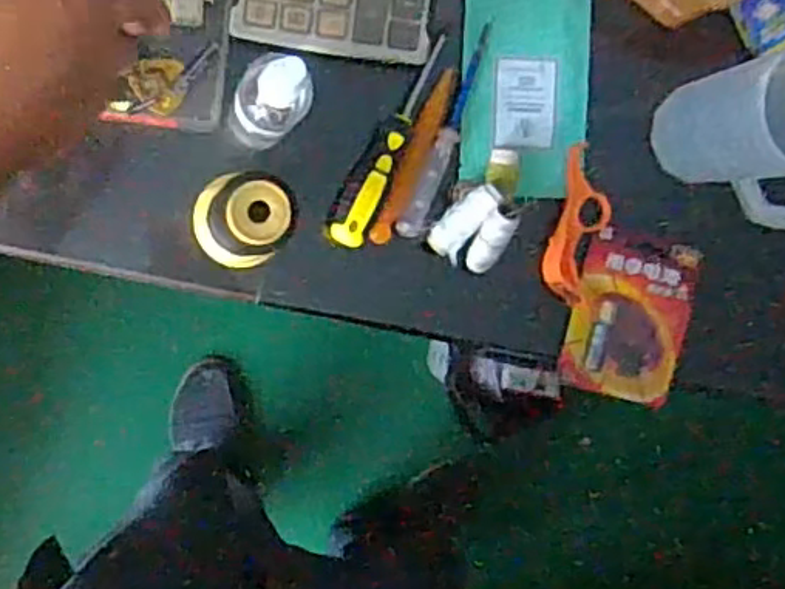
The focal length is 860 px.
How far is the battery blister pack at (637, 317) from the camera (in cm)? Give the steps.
Opposite edges: (649, 241), (608, 398)
Real size parallel to the image plane ≈ 11.2 cm
Size in pixels = √((649 - 608)² + (398 - 241)²) = 162 px
Depth = focal length · real size / size in pixels = 860 · 11.2 / 162 = 59.5 cm
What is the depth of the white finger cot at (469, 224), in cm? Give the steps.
Opposite edges: (492, 184), (437, 256)
Real size parallel to the image plane ≈ 5.9 cm
Size in pixels = √((492 - 437)² + (256 - 184)²) = 91 px
Depth = focal length · real size / size in pixels = 860 · 5.9 / 91 = 55.8 cm
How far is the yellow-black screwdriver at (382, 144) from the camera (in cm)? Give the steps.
Opposite edges: (440, 36), (342, 247)
Real size parallel to the image plane ≈ 15.1 cm
Size in pixels = √((440 - 342)² + (247 - 36)²) = 233 px
Depth = focal length · real size / size in pixels = 860 · 15.1 / 233 = 55.7 cm
